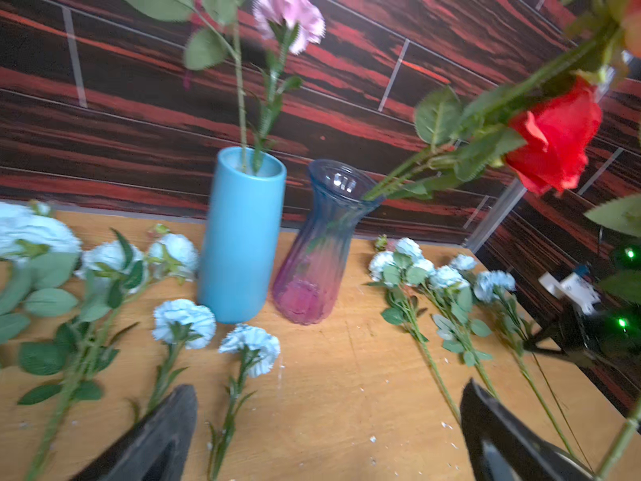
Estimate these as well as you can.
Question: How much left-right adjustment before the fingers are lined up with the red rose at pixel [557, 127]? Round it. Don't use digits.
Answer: Right by fifteen centimetres.

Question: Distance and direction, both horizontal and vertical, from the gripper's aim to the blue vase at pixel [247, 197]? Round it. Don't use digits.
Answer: Left by eight centimetres, then up by zero centimetres.

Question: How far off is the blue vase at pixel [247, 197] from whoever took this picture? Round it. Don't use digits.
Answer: Twenty-eight centimetres.

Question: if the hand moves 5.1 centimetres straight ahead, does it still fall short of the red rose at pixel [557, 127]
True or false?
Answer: True.

